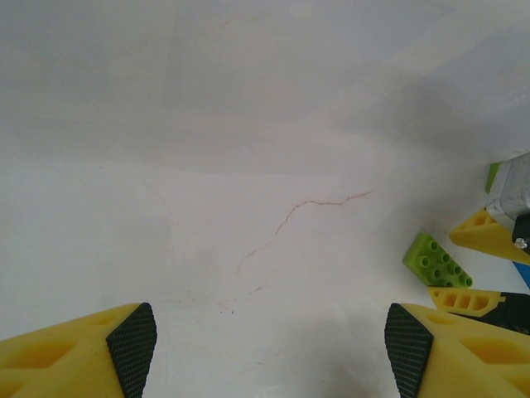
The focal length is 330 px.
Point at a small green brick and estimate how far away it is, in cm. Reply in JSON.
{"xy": [426, 259], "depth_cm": 26.5}
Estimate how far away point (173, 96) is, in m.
0.218
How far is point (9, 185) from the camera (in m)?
0.182
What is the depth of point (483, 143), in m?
0.317
